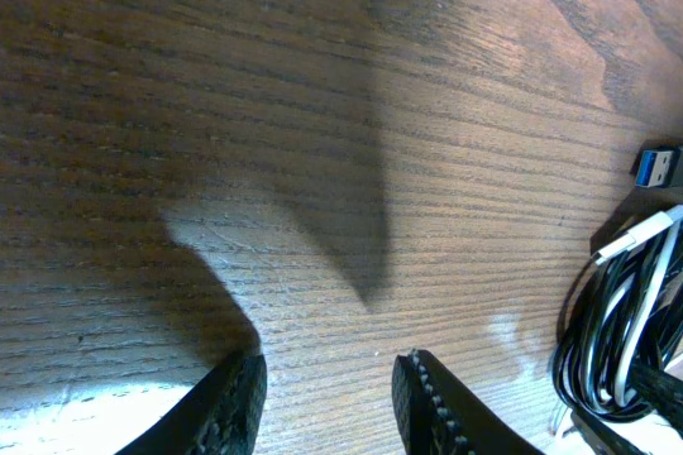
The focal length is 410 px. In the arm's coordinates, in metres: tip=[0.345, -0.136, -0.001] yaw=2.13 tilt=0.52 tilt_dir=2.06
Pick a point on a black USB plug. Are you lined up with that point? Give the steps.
Black USB plug: pixel (673, 166)
Spot straight below the gripper: (304, 344)
Offset right in the image ≈ 0.141 m
Offset up in the image ≈ 0.027 m
Image right, in the arm's axes = (cos(yaw), sin(yaw)) = (cos(2.13), sin(2.13)) = (-0.531, 0.848)
Image up, in the arm's axes = (-sin(yaw), cos(yaw)) = (-0.848, -0.531)
Move = offset right * image right + offset up * image up = 0.141 * (-0.531, 0.848) + 0.027 * (-0.848, -0.531) = (-0.098, 0.105) m
Target = tip + move = (0.345, -0.136) + (-0.098, 0.105) = (0.247, -0.031) m
Distance to move = sqrt((-0.098)^2 + 0.105^2) = 0.144 m
Lined up (within 0.02 m)? 0.144 >= 0.02, so no
